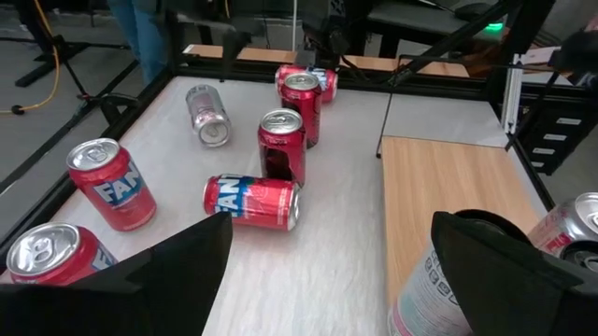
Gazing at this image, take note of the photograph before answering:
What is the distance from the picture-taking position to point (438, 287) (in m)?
0.192

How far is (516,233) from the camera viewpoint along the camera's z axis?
19.0 cm

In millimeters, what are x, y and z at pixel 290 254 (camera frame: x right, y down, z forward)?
(-15, 109, 395)

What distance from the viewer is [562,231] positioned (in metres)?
0.248

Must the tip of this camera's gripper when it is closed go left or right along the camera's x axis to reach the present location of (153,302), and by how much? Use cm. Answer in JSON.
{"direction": "left", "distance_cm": 4.0}

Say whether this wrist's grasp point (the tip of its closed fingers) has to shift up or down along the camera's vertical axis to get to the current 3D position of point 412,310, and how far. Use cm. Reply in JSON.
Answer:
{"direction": "down", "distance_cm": 9.1}

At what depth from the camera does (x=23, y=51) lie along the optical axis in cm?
254.5

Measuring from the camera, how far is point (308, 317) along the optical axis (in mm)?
340

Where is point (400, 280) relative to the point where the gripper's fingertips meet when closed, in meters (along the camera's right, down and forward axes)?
(0.098, 0.101, 0.220)

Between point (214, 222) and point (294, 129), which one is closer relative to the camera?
point (214, 222)

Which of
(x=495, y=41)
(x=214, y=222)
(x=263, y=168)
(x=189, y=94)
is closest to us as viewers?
(x=214, y=222)

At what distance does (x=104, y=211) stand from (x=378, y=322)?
352mm

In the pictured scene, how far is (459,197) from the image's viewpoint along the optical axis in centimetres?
40.9

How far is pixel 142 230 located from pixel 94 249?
13.7 centimetres

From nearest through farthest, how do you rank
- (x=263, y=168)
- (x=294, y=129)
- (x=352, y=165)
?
(x=294, y=129), (x=263, y=168), (x=352, y=165)

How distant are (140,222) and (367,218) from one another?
31.4cm

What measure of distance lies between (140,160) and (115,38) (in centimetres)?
296.6

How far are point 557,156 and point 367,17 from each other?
0.601 metres

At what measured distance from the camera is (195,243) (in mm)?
79

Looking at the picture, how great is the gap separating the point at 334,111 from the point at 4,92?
2.675 m

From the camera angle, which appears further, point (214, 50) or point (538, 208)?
point (214, 50)

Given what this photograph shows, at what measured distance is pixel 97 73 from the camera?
233.1cm

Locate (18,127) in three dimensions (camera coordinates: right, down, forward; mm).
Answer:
(-1759, -269, 1858)

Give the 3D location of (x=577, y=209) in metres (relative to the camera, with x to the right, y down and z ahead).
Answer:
(0.228, 0.032, 0.247)

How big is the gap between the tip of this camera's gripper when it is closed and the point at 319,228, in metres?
0.321

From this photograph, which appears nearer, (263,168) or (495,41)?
(263,168)

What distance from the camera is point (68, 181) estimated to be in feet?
1.492
